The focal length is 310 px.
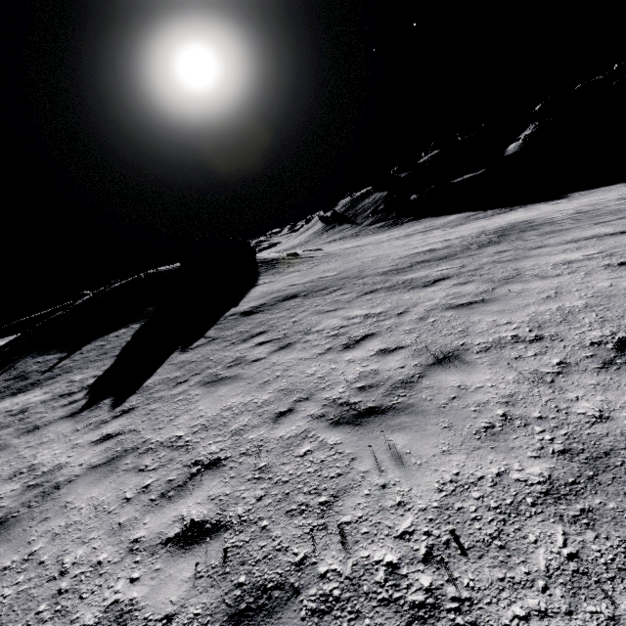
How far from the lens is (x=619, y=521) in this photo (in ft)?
7.38

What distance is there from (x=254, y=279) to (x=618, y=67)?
99.5 meters

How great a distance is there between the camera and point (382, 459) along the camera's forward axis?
11.5ft

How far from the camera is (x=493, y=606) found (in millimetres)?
2021

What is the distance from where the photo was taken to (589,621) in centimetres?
183

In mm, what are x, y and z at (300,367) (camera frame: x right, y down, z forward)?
(-255, 1133, 6535)

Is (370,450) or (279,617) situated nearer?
(279,617)

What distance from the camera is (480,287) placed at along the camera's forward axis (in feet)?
26.2

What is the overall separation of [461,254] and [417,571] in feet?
41.1

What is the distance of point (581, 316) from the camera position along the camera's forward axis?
506 cm

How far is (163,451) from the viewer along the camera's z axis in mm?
5074

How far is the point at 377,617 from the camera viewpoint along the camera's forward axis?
2156 millimetres

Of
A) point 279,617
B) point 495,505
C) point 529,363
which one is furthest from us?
point 529,363

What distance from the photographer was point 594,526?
7.45 ft

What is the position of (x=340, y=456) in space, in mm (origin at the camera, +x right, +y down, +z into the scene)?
(333, 1711, 3738)

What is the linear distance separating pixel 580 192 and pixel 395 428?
39875 millimetres

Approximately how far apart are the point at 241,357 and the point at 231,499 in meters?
4.92

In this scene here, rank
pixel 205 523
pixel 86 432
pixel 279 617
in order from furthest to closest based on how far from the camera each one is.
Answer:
1. pixel 86 432
2. pixel 205 523
3. pixel 279 617

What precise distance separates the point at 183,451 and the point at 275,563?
108 inches

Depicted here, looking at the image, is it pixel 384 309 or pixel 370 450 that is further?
pixel 384 309

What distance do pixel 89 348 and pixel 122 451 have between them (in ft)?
41.7

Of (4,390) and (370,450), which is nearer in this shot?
(370,450)

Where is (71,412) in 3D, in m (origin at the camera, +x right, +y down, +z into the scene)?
(-6.48, 2.67, 8.41)
